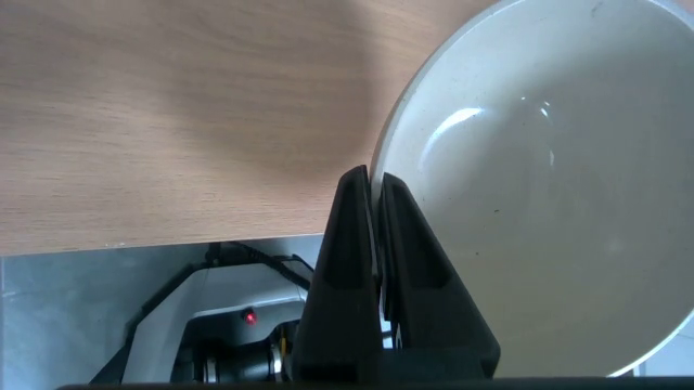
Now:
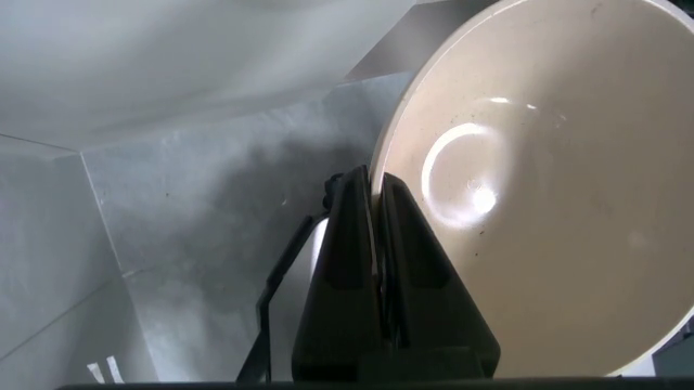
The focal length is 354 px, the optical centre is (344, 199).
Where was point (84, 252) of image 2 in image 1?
out of view
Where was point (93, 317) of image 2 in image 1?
out of view
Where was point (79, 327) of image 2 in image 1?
out of view
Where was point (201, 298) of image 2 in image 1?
[74, 326]
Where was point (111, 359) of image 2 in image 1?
out of view
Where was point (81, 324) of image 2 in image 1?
out of view
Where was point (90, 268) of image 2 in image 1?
out of view
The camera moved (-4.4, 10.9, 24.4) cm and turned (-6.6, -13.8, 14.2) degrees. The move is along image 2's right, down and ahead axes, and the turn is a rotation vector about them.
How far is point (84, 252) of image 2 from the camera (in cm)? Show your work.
Match in image 1: out of view, so can't triangulate
Depth by eye: about 53.5 cm
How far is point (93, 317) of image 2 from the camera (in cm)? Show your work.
Match in image 1: out of view, so can't triangulate
Depth by eye: about 51.3 cm
